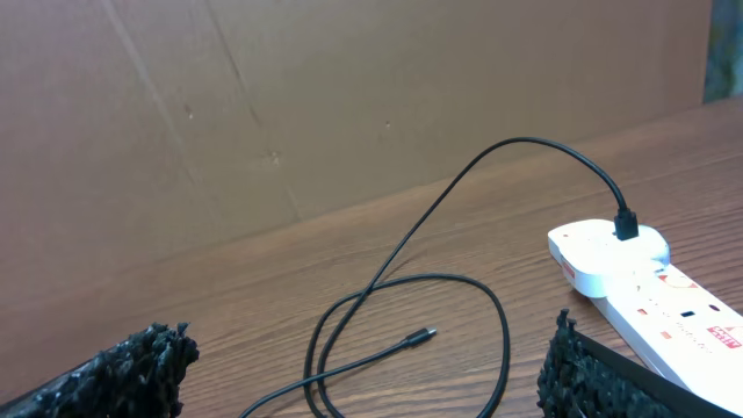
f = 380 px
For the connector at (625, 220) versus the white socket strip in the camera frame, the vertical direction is up.
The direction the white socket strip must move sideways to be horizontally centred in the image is left.
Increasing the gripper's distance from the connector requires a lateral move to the left.
